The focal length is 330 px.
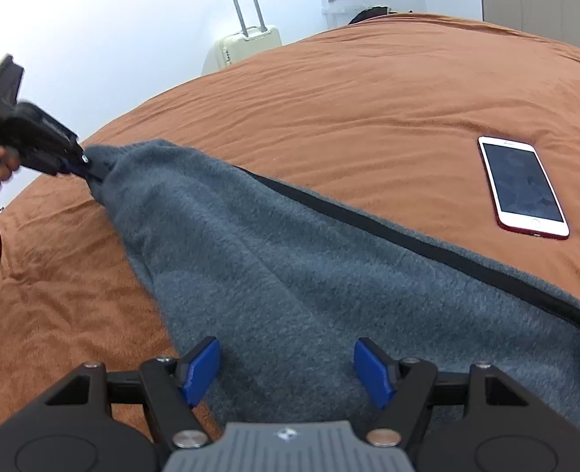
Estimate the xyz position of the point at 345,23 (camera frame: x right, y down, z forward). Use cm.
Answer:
(43.4, -168.9, 217.1)

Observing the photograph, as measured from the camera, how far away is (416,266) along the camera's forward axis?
0.533 feet

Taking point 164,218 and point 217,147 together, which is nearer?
point 164,218

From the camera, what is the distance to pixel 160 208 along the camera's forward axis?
21.8cm

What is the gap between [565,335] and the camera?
11.3 centimetres

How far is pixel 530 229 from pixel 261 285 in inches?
7.85

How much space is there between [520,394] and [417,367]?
0.033 m

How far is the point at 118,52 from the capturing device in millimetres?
1293

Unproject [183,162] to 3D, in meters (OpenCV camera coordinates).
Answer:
(-0.086, -0.060, 0.251)

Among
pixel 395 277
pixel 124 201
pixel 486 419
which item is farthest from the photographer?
pixel 124 201

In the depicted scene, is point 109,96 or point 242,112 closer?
point 242,112

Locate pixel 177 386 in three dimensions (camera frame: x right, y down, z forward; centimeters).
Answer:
(-3.1, 4.1, 8.0)

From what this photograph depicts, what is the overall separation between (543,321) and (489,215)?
0.369 feet

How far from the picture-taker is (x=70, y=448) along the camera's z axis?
43 millimetres

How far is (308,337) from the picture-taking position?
5.47 inches

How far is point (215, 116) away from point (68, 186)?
25.6 cm

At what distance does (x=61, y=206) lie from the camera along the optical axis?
385mm

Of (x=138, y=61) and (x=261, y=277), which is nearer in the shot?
(x=261, y=277)

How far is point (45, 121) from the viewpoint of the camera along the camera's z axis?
0.224 metres

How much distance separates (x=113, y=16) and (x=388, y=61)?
57.26 inches

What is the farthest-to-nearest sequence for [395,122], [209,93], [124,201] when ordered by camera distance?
[209,93] → [395,122] → [124,201]

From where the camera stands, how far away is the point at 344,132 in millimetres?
340

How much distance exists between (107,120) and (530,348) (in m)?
1.801
